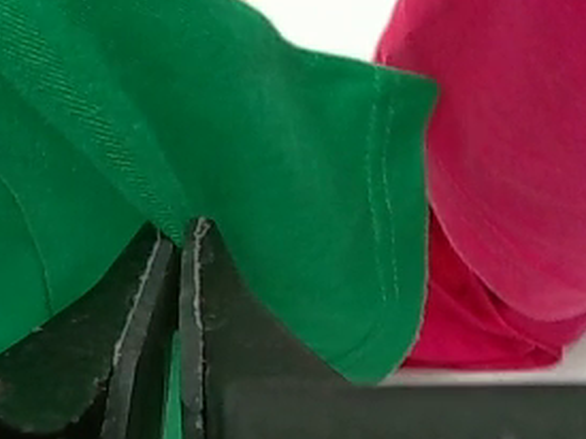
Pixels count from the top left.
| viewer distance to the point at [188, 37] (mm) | 138 |
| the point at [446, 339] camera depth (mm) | 354 |
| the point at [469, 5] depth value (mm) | 175 |
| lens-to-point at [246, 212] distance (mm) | 155 |
